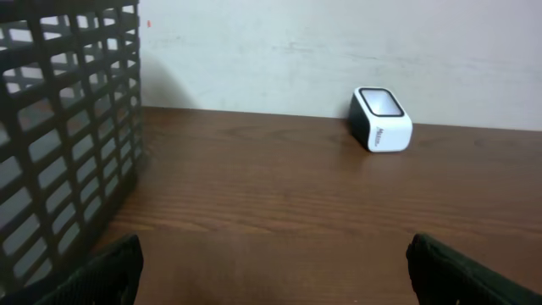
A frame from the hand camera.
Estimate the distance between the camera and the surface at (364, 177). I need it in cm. 44 cm
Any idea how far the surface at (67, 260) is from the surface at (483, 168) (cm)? 63 cm
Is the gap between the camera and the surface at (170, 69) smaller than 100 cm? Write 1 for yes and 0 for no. 1
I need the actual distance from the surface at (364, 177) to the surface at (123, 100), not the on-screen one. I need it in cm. 36 cm
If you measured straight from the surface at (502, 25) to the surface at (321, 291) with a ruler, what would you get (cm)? 64 cm
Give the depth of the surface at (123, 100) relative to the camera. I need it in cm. 29 cm
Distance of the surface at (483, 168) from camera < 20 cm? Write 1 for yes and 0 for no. 0
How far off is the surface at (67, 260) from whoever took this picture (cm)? 24 cm
